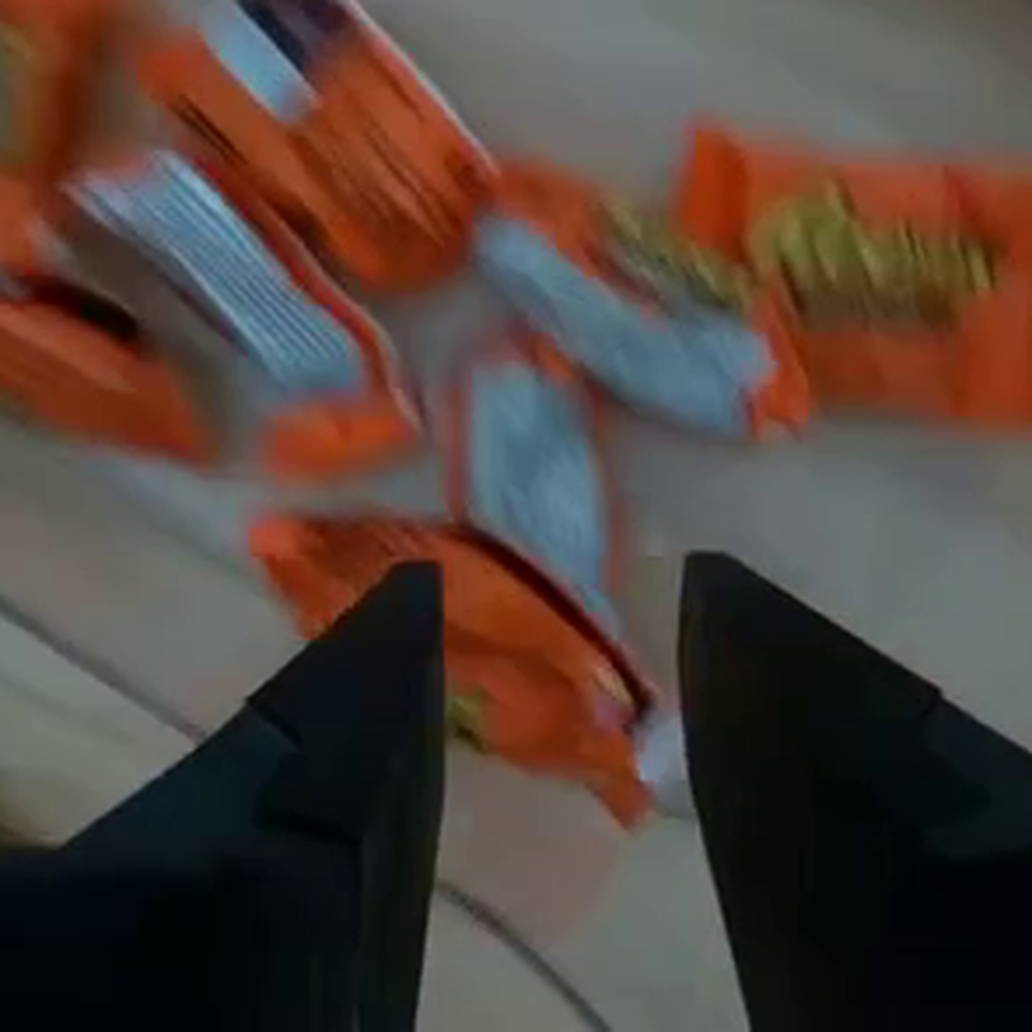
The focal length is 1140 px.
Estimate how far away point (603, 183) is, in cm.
23.9
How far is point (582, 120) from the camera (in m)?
0.24
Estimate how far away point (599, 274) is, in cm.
20.4
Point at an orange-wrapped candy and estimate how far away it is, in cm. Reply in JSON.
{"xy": [949, 267], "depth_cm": 20.5}
